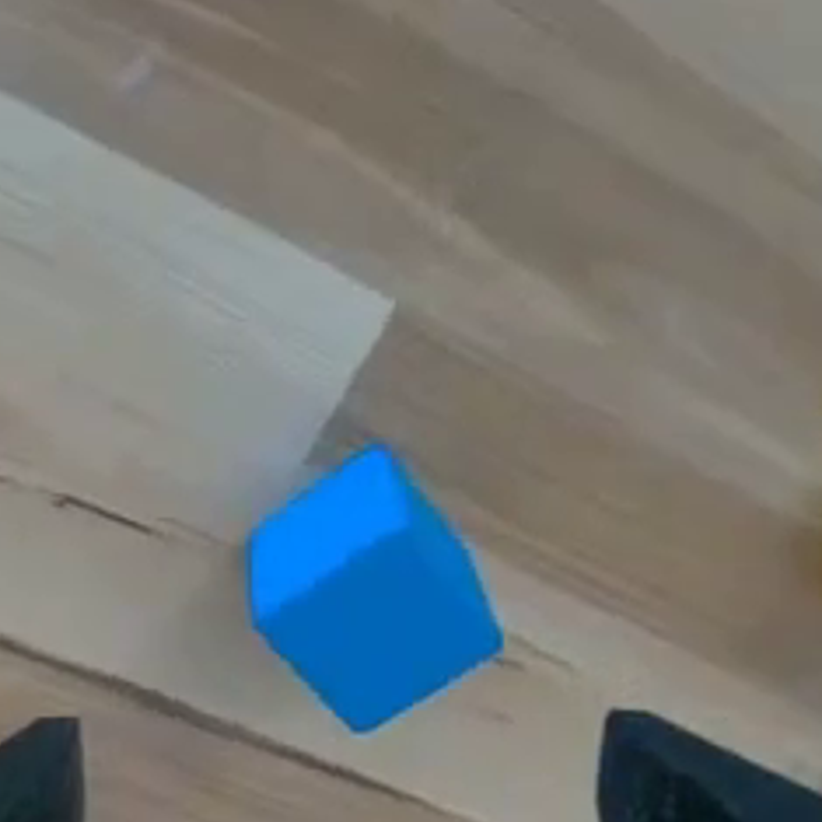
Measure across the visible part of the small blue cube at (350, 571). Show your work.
Actual size ≈ 4.1 cm
Endpoints: (295, 498), (440, 691)
Apparent size = √((440 − 295)² + (691 − 498)²) = 241 px
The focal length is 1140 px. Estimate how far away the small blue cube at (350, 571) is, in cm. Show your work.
Distance = focal length × actual size ÷ apparent size = 1140 × 4.1 ÷ 241 = 19.4 cm
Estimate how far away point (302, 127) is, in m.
0.17
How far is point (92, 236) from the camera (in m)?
0.18
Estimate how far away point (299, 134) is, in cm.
17.3
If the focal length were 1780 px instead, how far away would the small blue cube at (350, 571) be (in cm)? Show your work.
Distance = focal length × actual size ÷ apparent size = 1780 × 4.1 ÷ 241 = 30.3 cm
